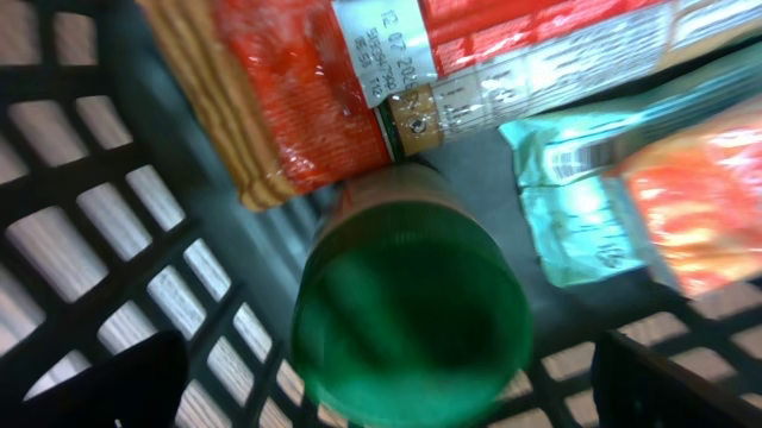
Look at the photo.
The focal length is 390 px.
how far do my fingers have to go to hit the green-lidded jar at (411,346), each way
0.3 inches to the right, 0.1 inches up, 0.0 inches back
